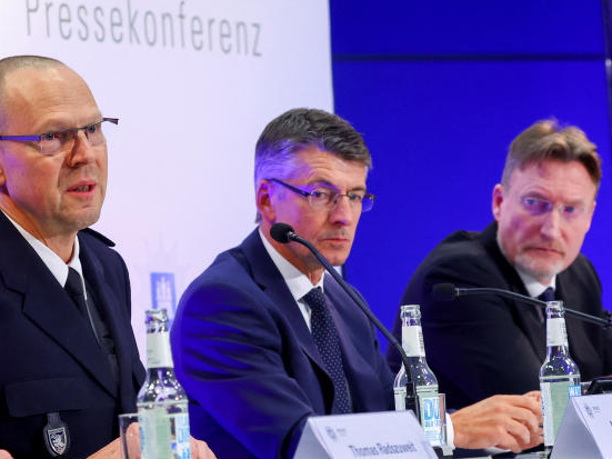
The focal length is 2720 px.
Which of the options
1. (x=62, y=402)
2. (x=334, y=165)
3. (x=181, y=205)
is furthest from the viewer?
(x=181, y=205)

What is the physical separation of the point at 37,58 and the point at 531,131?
6.91 feet

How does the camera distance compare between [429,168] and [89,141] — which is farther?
[429,168]

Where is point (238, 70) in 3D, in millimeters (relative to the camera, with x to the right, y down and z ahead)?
(-182, -426, 7285)

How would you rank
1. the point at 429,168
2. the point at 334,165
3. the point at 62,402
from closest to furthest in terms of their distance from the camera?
the point at 62,402
the point at 334,165
the point at 429,168

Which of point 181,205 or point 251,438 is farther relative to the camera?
point 181,205

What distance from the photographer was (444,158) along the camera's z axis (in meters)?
9.89

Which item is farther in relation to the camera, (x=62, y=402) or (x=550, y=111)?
(x=550, y=111)

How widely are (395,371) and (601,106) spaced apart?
370 centimetres

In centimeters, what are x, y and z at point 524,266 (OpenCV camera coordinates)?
(56, 9, 689)

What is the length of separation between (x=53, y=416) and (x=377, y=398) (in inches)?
42.7

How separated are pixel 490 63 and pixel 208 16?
3.10 meters

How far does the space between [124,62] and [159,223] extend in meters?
0.41

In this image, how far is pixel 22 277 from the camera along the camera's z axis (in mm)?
5014

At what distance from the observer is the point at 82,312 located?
5130 mm

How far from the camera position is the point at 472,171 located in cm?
995

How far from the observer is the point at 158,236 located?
6.78 meters

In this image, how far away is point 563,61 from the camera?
10263 millimetres

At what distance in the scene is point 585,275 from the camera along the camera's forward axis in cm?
739

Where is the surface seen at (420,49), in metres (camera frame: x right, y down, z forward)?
(0.42, -0.66, 9.88)

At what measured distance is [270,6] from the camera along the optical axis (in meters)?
7.54

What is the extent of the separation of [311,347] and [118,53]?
4.72ft

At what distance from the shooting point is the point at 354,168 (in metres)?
5.89
